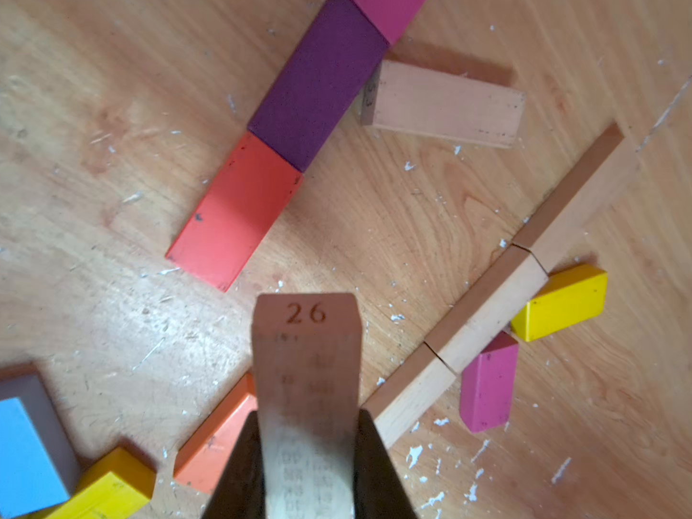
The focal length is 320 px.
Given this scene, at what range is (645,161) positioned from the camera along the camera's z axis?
0.220 metres

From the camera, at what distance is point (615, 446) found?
12.75 inches

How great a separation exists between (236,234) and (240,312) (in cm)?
4.5

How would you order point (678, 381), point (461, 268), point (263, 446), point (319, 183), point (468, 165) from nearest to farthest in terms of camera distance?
point (263, 446) < point (319, 183) < point (468, 165) < point (461, 268) < point (678, 381)

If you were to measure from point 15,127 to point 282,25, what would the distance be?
10.9 cm

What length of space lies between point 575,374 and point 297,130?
0.272 meters

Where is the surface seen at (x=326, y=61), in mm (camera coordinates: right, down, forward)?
(-8, -73, 123)

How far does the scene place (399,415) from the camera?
202mm

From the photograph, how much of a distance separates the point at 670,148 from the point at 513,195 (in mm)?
117

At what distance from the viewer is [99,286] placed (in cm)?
13.3

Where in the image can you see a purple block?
[318, 83]

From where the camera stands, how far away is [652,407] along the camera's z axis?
0.322 m

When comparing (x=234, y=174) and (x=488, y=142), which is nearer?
(x=234, y=174)

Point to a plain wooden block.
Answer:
[307,364]

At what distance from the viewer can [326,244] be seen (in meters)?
0.163

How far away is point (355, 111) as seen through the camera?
0.146 metres

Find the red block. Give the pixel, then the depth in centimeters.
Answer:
(234, 215), 13.0 centimeters

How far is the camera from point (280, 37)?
12.7cm

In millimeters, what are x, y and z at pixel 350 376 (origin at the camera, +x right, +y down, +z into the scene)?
(1, 23, 70)

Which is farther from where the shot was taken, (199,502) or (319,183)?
(199,502)
